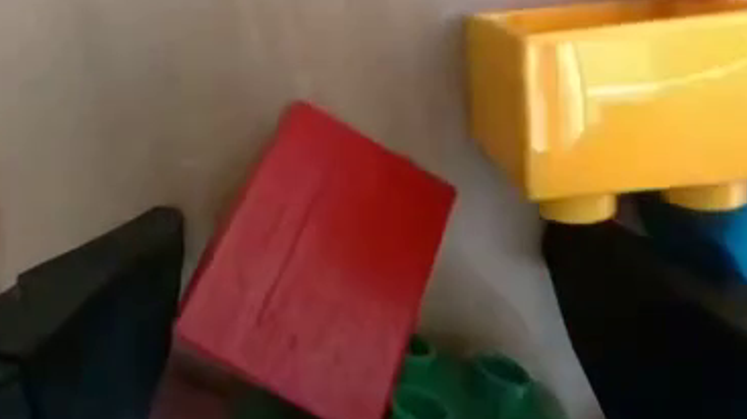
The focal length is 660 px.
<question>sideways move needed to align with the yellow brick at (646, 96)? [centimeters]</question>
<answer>Probably 2.6 centimeters to the right.</answer>
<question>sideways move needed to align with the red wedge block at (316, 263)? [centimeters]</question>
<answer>Probably 1.0 centimeters to the left.</answer>
